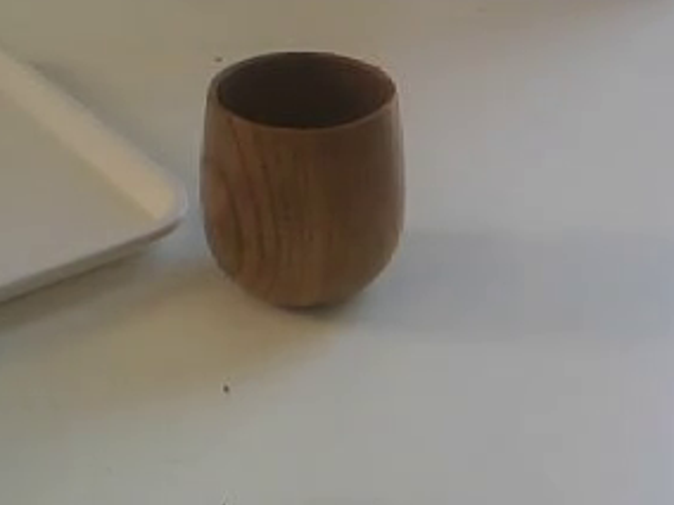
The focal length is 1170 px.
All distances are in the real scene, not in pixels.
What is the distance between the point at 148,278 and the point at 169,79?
0.633 ft

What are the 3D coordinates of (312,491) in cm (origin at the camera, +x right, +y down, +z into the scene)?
(-0.8, 7.9, 37.9)

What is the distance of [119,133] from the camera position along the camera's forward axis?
0.590 m

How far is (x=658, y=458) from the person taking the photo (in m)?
0.397

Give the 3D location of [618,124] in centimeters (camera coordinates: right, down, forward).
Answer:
(14.5, -6.6, 61.0)

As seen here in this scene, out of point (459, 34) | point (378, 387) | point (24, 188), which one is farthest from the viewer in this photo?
point (459, 34)

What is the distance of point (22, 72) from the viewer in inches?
24.20

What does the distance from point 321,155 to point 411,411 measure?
0.097 m

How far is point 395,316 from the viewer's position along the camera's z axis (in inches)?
18.26

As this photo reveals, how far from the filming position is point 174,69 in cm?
65.5

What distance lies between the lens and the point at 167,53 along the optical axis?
672 millimetres

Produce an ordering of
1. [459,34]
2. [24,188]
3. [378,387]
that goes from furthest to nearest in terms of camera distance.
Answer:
[459,34]
[24,188]
[378,387]

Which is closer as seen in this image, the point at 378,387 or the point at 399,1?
the point at 378,387

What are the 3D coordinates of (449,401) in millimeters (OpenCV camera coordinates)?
(41, 54, 419)

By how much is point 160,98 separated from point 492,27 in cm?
21.4

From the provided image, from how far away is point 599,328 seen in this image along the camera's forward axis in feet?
1.509

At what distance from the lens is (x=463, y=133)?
0.601 meters

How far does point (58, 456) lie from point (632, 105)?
0.376 m

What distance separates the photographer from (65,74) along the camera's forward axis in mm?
646

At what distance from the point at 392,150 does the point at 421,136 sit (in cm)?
16.4

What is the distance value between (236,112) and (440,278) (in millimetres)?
109

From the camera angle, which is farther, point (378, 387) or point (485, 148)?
point (485, 148)
